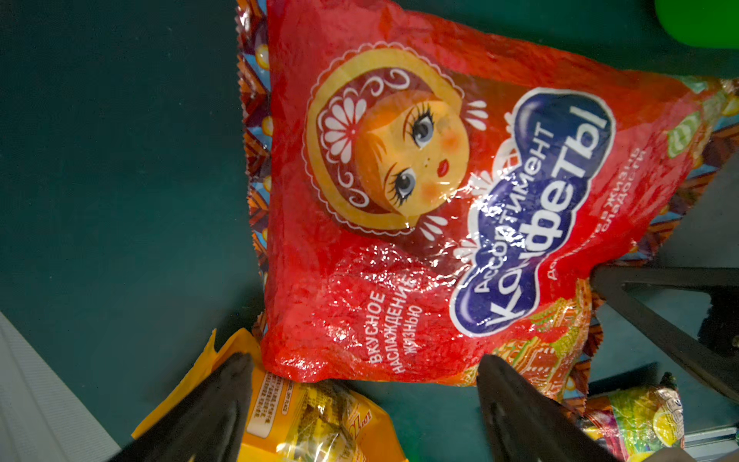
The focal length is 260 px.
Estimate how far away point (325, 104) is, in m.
0.102
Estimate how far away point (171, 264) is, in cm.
17.5
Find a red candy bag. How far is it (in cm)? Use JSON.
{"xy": [478, 162], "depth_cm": 10.3}
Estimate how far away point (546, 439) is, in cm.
6.1
